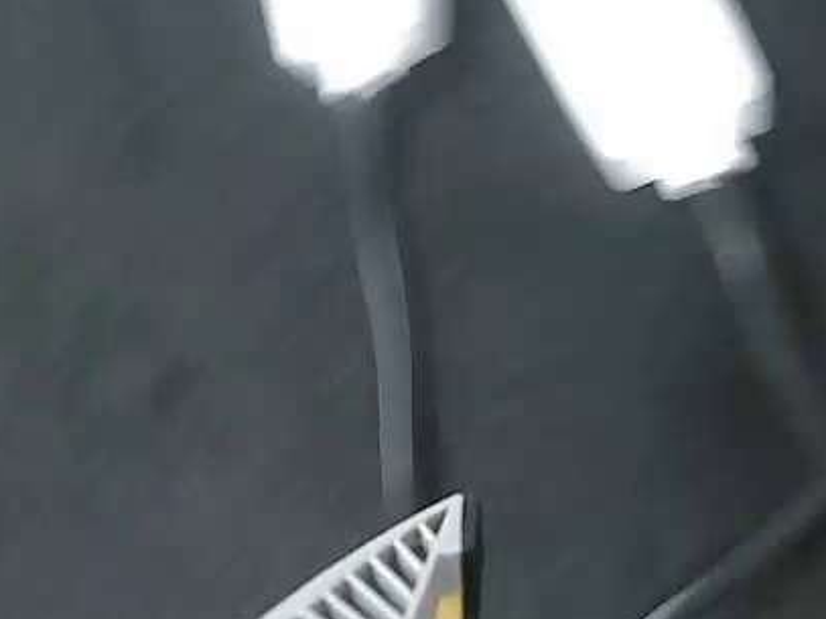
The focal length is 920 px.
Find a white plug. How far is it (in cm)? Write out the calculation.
Position in the image: (642, 39)
Opposite edges: (564, 105), (738, 8)
Apparent size = √((738 − 564)² + (105 − 8)²) = 199 px
Physical size ≈ 4.2 cm
Depth = focal length × physical size ÷ apparent size = 920 × 4.2 ÷ 199 = 19.4 cm
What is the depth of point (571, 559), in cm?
19.1
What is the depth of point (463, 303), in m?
0.205
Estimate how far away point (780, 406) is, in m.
0.185
